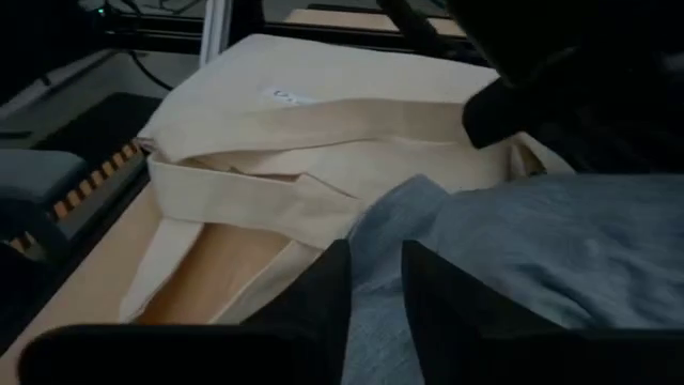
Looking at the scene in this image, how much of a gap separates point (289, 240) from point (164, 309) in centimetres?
8.2

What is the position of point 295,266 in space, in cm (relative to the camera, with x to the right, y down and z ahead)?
(-2.8, 4.2, 20.1)

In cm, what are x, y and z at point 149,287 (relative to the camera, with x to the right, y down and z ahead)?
(-11.2, 5.4, 19.9)

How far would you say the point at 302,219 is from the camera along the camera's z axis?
208 mm

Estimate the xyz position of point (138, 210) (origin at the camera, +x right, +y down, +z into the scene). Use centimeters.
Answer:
(-15.3, 1.2, 25.7)

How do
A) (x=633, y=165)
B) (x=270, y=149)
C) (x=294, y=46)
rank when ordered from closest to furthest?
(x=633, y=165), (x=270, y=149), (x=294, y=46)

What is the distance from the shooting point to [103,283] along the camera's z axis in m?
0.215

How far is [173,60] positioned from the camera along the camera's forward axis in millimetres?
450

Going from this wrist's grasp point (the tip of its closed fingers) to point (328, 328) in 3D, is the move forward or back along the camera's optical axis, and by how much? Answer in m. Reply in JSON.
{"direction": "back", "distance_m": 0.049}

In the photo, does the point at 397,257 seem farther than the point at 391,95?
No

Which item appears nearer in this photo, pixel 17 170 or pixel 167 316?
pixel 167 316

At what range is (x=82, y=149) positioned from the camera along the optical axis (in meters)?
0.314

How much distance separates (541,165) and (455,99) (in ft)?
0.305

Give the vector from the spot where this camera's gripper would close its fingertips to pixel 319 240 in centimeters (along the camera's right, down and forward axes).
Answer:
(-2.4, 0.8, 8.8)

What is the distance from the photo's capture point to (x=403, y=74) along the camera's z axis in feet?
1.045

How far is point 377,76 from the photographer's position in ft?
1.041

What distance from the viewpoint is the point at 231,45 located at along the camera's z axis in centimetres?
39.6

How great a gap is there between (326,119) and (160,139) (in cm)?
12.7

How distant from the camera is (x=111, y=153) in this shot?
0.306 meters

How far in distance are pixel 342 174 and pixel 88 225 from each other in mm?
186

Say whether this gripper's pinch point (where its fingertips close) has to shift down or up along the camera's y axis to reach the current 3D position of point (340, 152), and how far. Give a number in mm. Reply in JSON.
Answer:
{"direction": "up", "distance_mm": 51}

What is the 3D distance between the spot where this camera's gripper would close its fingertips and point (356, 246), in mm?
64

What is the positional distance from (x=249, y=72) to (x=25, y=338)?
260mm

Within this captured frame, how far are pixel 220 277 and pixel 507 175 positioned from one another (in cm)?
20.1

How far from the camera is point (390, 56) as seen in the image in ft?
1.131

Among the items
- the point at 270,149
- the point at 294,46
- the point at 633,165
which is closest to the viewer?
the point at 633,165

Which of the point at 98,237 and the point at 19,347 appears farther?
the point at 98,237
